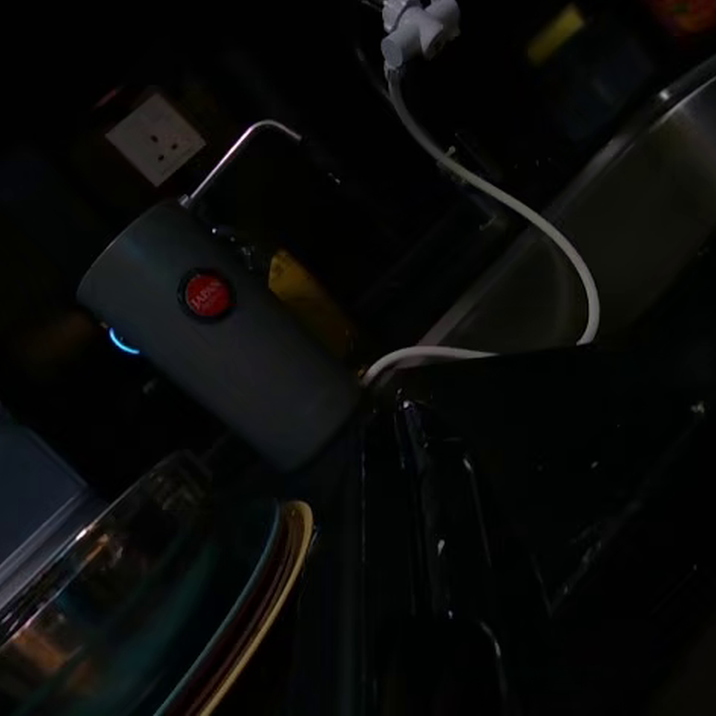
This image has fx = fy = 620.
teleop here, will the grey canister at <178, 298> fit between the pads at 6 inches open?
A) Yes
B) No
A
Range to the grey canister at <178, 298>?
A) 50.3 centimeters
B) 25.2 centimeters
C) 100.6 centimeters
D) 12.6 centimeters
A
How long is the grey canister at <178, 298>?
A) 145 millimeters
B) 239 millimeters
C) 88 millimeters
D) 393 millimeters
B
